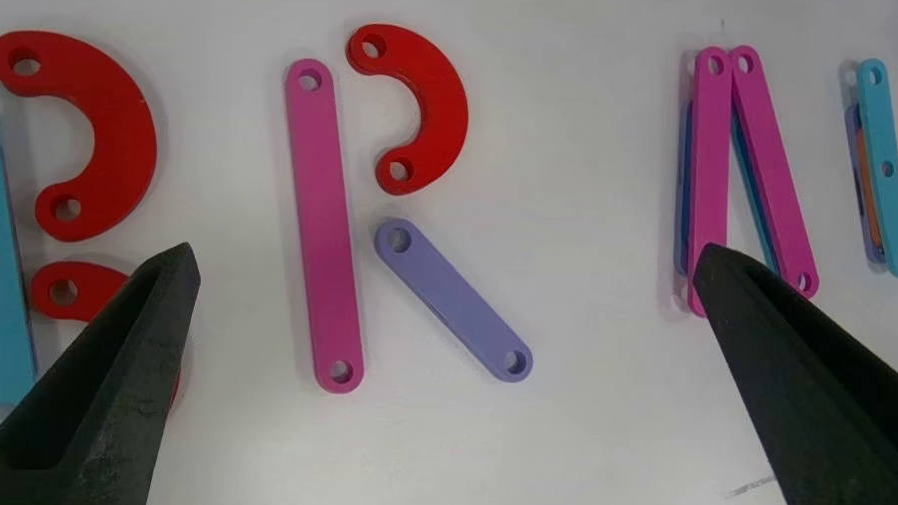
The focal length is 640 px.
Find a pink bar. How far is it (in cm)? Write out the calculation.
Position in the image: (308, 81)
Edge pixels: (306, 59), (341, 391)
Size in the image = sqrt((341 - 306)^2 + (391 - 59)^2) = 334 px
True size ≈ 12.9 cm
Depth = focal length * true size / size in the image = 640 * 12.9 / 334 = 24.7 cm
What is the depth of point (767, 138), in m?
0.315
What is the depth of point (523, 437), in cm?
27.6
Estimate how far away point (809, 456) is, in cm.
8.8
